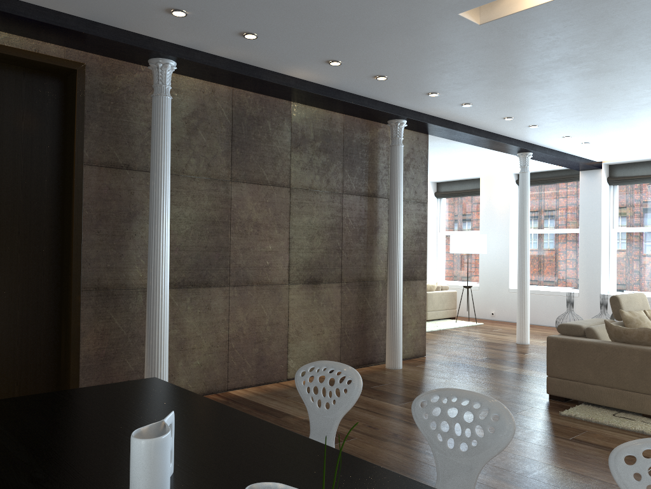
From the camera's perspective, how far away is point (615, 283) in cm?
1012

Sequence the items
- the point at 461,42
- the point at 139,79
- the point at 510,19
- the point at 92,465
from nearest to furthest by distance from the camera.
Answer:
the point at 92,465, the point at 510,19, the point at 461,42, the point at 139,79

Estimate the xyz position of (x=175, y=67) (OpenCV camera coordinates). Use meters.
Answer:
(-1.25, -1.47, 4.68)

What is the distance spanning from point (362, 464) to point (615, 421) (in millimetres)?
3756

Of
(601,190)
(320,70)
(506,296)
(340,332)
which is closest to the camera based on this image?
(320,70)

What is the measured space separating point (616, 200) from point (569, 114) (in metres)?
4.35

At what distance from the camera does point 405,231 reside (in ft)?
23.3

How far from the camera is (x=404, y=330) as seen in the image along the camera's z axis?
708 cm

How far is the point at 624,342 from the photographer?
192 inches

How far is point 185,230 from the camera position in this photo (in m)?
5.08

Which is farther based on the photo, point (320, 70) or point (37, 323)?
point (320, 70)

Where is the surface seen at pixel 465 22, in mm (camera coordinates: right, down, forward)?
(1001, -1589, 4042)

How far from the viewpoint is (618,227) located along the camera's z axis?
10.1m

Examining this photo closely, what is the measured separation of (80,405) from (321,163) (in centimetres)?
436

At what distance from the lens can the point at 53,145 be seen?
4.56 meters

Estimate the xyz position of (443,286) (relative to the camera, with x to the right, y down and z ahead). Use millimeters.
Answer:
(2446, 864, 11693)

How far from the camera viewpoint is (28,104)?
14.5ft

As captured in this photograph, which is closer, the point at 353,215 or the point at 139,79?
the point at 139,79

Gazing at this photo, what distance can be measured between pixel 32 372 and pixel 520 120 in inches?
232

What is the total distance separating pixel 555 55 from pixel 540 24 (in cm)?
71

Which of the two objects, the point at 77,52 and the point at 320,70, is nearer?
the point at 77,52

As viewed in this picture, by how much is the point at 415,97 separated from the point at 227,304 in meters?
2.92

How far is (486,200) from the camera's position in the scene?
38.5ft
